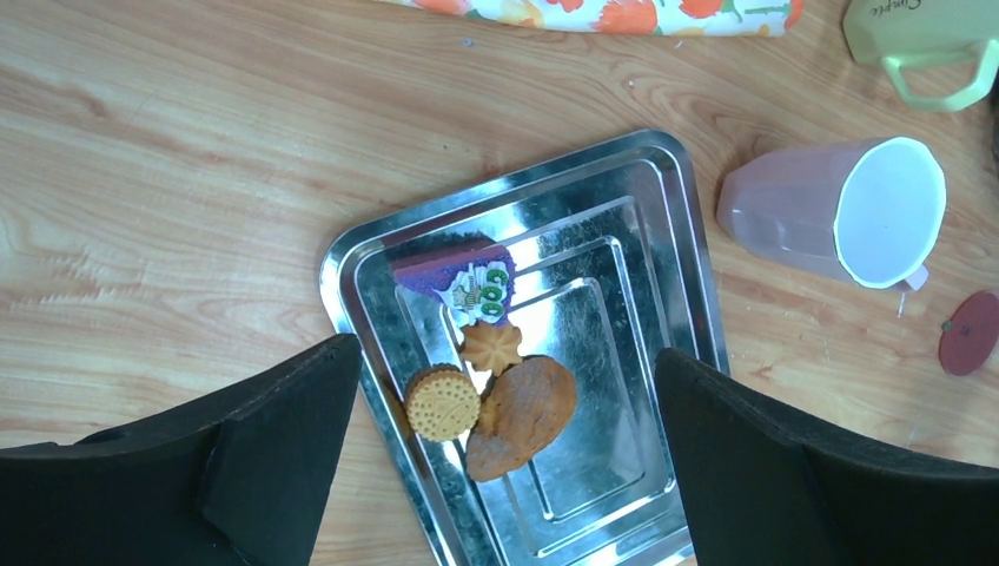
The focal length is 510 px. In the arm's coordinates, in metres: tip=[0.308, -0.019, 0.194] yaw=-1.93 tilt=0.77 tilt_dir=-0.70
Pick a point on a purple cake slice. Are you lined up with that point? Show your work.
Purple cake slice: pixel (463, 274)
Going straight down, the gripper lands at: (430, 279)
Offset right in the picture ≈ 0.018 m
Offset up in the picture ≈ 0.004 m
Picture right, in the arm's axes = (cos(yaw), sin(yaw)) = (cos(-1.93), sin(-1.93)) = (-0.352, -0.936)
Picture up, in the arm's axes = (-sin(yaw), cos(yaw)) = (0.936, -0.352)
Move = offset right · picture right + offset up · picture up = 0.018 · (-0.352, -0.936) + 0.004 · (0.936, -0.352) = (-0.003, -0.018) m
Goal = tip + move = (0.308, -0.019) + (-0.003, -0.018) = (0.305, -0.037) m
Length of the move = √((-0.003)² + (-0.018)²) = 0.018 m
Lined up (within 0.02 m)? 0.018 < 0.02, so yes
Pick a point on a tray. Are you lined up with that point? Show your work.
Tray: pixel (591, 215)
Going straight down, the gripper lands at: (430, 279)
Offset right in the picture ≈ 0.114 m
Offset up in the picture ≈ 0.037 m
Picture right, in the arm's axes = (cos(yaw), sin(yaw)) = (cos(-1.93), sin(-1.93)) = (-0.352, -0.936)
Picture up, in the arm's axes = (-sin(yaw), cos(yaw)) = (0.936, -0.352)
Move = offset right · picture right + offset up · picture up = 0.114 · (-0.352, -0.936) + 0.037 · (0.936, -0.352) = (-0.005, -0.120) m
Goal = tip + move = (0.308, -0.019) + (-0.005, -0.120) = (0.303, -0.139) m
Length of the move = √((-0.005)² + (-0.120)²) = 0.120 m
Lined up (within 0.02 m)? 0.120 ≥ 0.02, so no
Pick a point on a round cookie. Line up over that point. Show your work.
Round cookie: pixel (442, 400)
Going straight down, the gripper lands at: (430, 279)
Offset right in the picture ≈ 0.011 m
Offset up in the picture ≈ -0.083 m
Picture right, in the arm's axes = (cos(yaw), sin(yaw)) = (cos(-1.93), sin(-1.93)) = (-0.352, -0.936)
Picture up, in the arm's axes = (-sin(yaw), cos(yaw)) = (0.936, -0.352)
Move = offset right · picture right + offset up · picture up = 0.011 · (-0.352, -0.936) + (-0.083) · (0.936, -0.352) = (-0.082, 0.019) m
Goal = tip + move = (0.308, -0.019) + (-0.082, 0.019) = (0.226, 0.000) m
Length of the move = √((-0.082)² + 0.019²) = 0.084 m
Lined up before moving (within 0.02 m)? 0.084 ≥ 0.02, so no
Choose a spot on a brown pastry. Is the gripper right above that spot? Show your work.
Brown pastry: pixel (529, 406)
Going straight down, the gripper lands at: (430, 279)
Offset right in the picture ≈ 0.066 m
Offset up in the picture ≈ -0.087 m
Picture right, in the arm's axes = (cos(yaw), sin(yaw)) = (cos(-1.93), sin(-1.93)) = (-0.352, -0.936)
Picture up, in the arm's axes = (-sin(yaw), cos(yaw)) = (0.936, -0.352)
Move = offset right · picture right + offset up · picture up = 0.066 · (-0.352, -0.936) + (-0.087) · (0.936, -0.352) = (-0.105, -0.031) m
Goal = tip + move = (0.308, -0.019) + (-0.105, -0.031) = (0.203, -0.050) m
Length of the move = √((-0.105)² + (-0.031)²) = 0.109 m
Lined up (within 0.02 m)? 0.109 ≥ 0.02, so no
